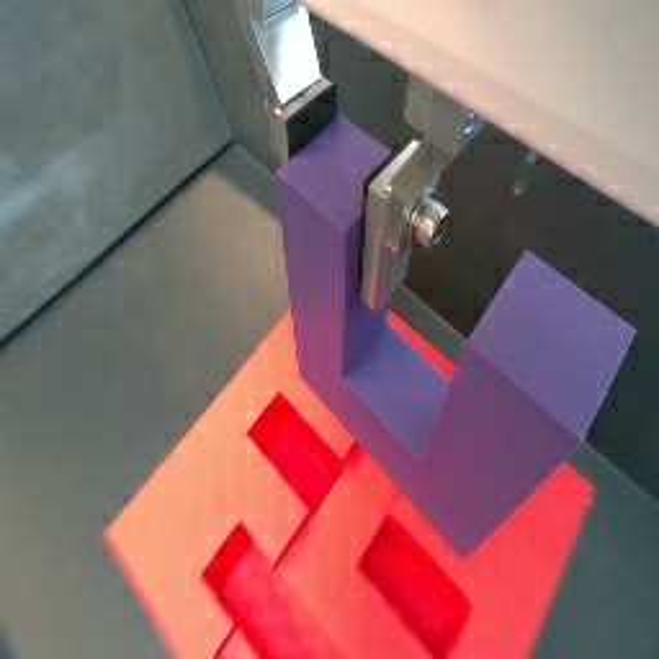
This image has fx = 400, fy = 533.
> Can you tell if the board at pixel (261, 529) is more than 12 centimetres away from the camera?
yes
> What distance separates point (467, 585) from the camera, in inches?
9.5 inches
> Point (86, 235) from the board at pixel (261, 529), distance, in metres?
0.315 metres
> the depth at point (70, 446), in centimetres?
34.4 centimetres
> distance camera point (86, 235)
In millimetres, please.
421 millimetres
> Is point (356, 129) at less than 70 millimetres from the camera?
no
